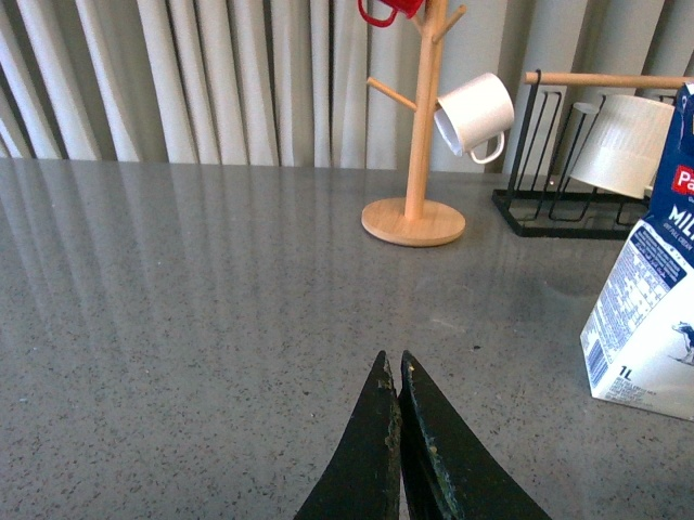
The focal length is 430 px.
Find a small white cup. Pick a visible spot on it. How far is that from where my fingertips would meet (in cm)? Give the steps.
Where the fingertips would meet: pixel (384, 358), depth ≈ 10.2 cm
Small white cup: pixel (473, 114), depth ≈ 45.0 cm
Ahead = object depth - fingertip depth = 45.0 - 10.2 = 34.8 cm
Right of the fingertips ≈ 12.3 cm
Down from the fingertips ≈ -18.1 cm
Distance = √(ahead² + right² + down²) = √(34.8² + 12.3² + (-18.1)²) = 41.1 cm
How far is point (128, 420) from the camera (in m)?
0.266
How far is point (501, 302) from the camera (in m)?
0.401
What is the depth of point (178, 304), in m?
0.378
